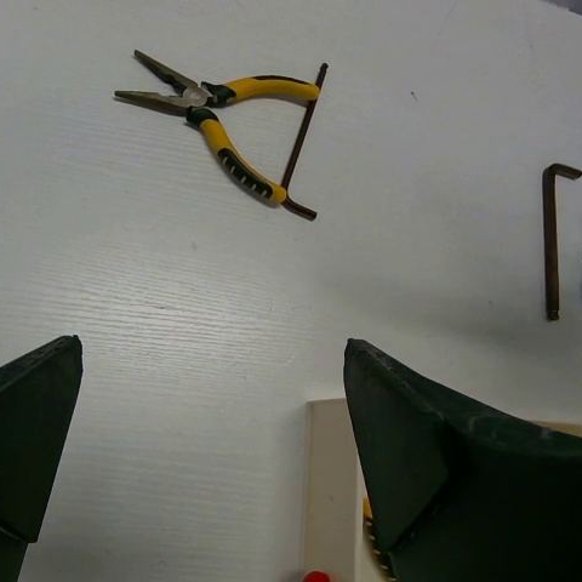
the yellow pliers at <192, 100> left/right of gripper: Left.
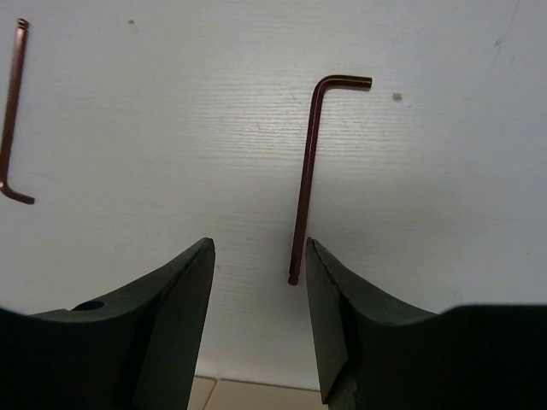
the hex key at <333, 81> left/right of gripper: Right.
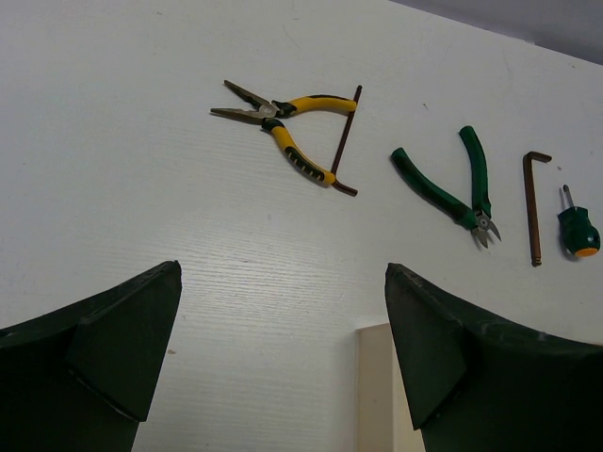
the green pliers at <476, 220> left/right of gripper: Right.
